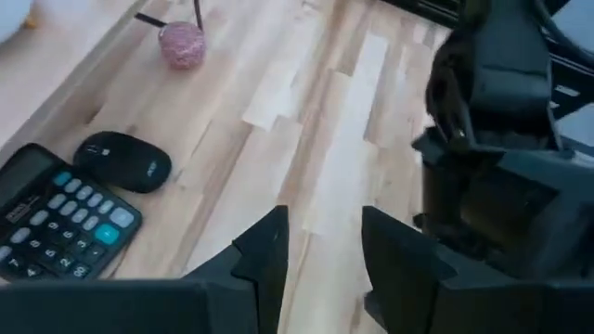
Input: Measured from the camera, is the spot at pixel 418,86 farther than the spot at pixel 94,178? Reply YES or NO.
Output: YES
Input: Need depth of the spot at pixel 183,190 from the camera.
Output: 38.0 cm
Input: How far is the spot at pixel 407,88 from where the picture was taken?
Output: 53.7 cm
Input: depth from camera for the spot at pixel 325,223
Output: 40.1 cm
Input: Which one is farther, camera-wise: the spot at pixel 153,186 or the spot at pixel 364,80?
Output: the spot at pixel 364,80
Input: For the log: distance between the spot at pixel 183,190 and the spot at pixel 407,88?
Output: 41.3 cm
